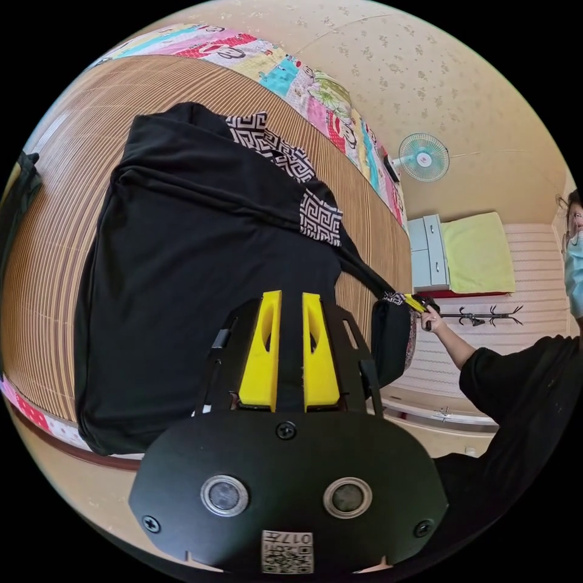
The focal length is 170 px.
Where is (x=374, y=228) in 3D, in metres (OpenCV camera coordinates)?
(0.313, -0.270, 0.600)

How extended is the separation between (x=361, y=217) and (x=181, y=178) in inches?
21.34

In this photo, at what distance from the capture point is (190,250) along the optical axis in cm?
19.5

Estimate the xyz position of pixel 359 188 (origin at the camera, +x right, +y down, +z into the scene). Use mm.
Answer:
(250, -419, 554)

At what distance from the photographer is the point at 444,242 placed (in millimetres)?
1457

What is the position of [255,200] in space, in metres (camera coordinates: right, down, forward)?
(-0.068, -0.164, 0.260)

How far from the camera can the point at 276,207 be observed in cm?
29.0

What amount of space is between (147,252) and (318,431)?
0.238m

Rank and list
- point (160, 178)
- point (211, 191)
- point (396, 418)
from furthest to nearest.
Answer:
point (396, 418)
point (211, 191)
point (160, 178)

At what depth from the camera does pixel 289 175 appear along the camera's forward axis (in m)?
0.300

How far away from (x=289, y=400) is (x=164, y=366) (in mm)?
219

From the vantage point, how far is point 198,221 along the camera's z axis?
0.663 ft

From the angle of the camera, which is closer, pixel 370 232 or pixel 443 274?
pixel 370 232

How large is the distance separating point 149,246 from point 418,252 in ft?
7.367

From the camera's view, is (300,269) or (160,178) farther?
(300,269)

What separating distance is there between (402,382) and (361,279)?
8.113 feet

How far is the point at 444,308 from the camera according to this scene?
1615mm

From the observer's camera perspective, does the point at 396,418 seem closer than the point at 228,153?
No

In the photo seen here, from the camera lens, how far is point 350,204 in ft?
1.601

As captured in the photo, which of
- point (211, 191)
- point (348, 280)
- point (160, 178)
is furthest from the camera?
point (348, 280)

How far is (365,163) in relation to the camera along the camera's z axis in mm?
638

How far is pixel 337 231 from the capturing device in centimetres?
38.8

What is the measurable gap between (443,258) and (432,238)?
28.2cm
